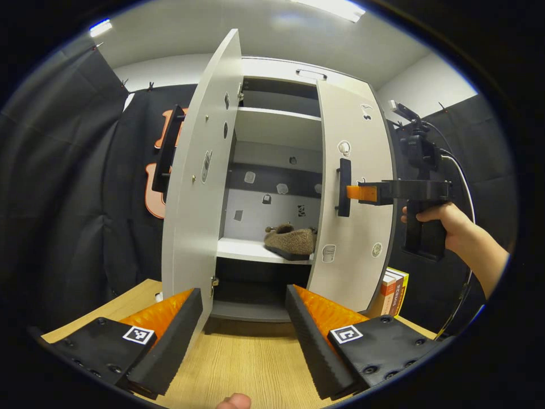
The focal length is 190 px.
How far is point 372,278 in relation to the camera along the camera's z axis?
41.0 cm

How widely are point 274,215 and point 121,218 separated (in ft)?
2.50

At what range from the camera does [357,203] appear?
0.41 metres

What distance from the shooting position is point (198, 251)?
0.854ft

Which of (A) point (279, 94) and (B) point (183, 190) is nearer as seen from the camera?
(B) point (183, 190)

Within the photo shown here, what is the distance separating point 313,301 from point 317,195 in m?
0.68

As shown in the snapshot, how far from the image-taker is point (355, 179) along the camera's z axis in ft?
1.36

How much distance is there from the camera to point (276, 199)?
0.74 m

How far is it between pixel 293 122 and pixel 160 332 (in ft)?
2.09

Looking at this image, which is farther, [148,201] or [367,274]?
[148,201]

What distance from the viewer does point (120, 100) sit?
2.004 ft

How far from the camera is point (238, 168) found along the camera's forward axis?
0.72 m

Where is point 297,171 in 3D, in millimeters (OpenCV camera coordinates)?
(109, -155, 750)

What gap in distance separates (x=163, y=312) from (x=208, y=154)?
249mm

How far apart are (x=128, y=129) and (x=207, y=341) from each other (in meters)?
1.21

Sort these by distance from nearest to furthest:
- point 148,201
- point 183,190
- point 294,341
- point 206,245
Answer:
point 183,190 < point 206,245 < point 294,341 < point 148,201

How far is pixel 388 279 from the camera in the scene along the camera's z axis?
0.40 metres

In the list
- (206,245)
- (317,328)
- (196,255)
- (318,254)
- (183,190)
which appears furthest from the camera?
(318,254)

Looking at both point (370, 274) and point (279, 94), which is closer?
point (370, 274)

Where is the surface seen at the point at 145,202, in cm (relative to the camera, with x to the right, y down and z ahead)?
(-62.8, -1.4, 74.1)

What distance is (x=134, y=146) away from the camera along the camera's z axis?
2.356ft

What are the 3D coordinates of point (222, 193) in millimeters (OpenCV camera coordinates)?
(-120, -29, 426)

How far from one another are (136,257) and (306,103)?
3.913 ft
